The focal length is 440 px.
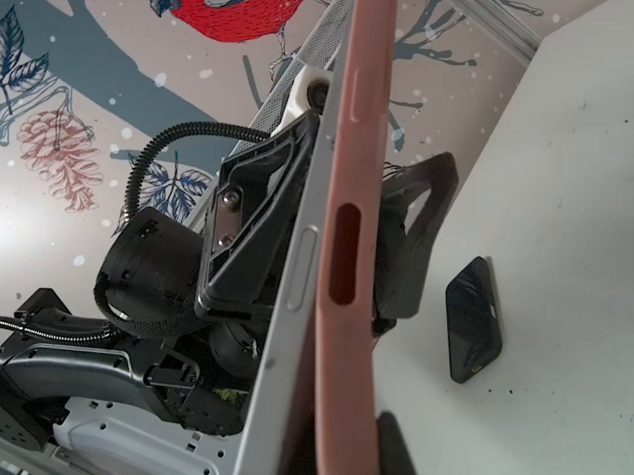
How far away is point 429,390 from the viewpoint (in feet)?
1.794

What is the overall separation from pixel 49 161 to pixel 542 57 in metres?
0.862

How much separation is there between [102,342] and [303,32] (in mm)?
612

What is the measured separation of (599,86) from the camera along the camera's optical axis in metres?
0.526

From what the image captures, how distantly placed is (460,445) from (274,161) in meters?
0.382

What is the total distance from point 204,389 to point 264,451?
25.1 centimetres

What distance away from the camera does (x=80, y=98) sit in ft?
2.449

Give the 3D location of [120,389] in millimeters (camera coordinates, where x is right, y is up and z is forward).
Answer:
(-146, -105, 360)

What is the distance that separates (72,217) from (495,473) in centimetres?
70.0

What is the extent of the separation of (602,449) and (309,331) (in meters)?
0.325

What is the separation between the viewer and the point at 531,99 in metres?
0.687

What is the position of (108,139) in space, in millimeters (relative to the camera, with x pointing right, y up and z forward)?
(-348, 160, 756)

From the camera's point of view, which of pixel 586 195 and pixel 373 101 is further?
pixel 586 195

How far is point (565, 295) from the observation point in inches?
16.18

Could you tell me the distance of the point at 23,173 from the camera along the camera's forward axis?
0.742 meters

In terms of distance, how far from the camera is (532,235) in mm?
507

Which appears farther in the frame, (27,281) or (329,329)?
(27,281)

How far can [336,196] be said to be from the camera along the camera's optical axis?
8.7 centimetres

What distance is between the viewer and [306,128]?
0.158 meters

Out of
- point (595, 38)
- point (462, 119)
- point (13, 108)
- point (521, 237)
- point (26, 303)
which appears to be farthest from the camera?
point (462, 119)

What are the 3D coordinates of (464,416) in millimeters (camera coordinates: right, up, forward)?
(154, -170, 464)

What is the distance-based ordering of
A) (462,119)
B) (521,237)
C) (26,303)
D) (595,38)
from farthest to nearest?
(462,119), (595,38), (521,237), (26,303)
